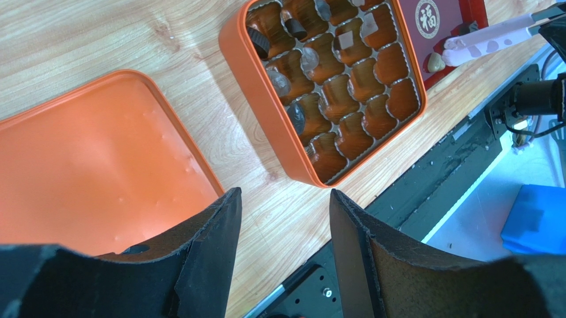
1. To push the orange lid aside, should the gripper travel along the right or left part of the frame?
left
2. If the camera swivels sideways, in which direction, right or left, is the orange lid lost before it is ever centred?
right
